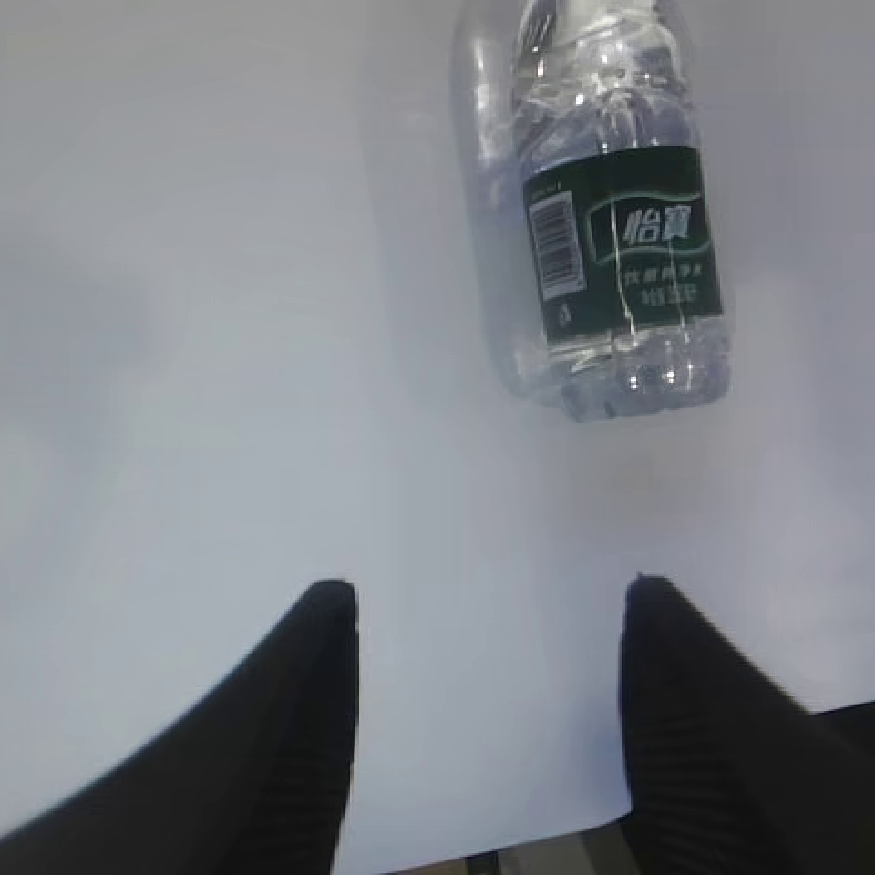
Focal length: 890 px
[INFO] the bottle near (606, 132) from gripper fingertips: 19.9 centimeters
